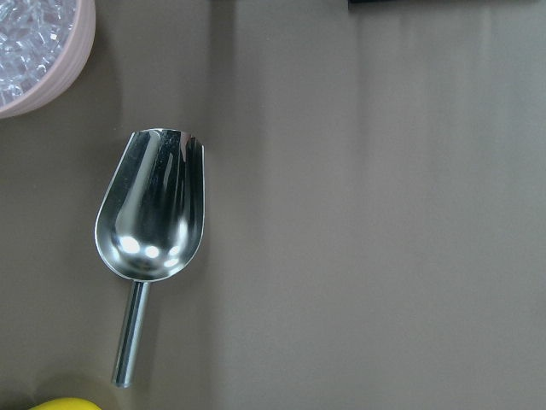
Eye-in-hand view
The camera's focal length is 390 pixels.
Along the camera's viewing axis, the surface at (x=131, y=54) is 15.5 inches out.
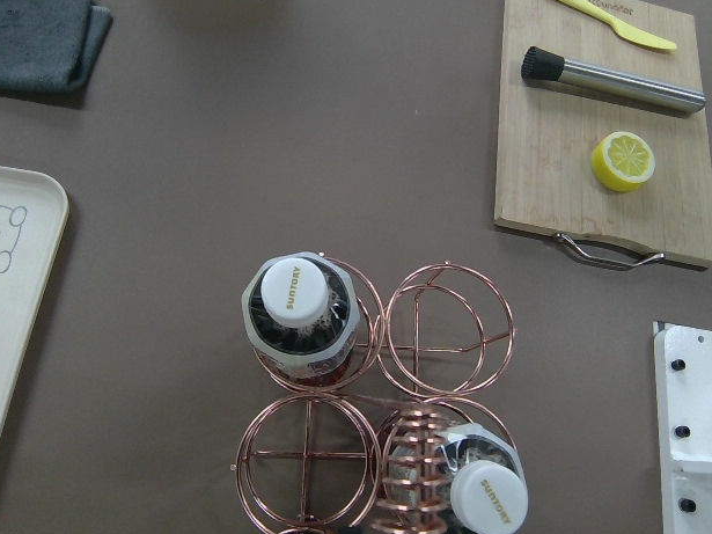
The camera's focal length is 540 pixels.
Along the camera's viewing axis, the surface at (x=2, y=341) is 16.5 inches out.
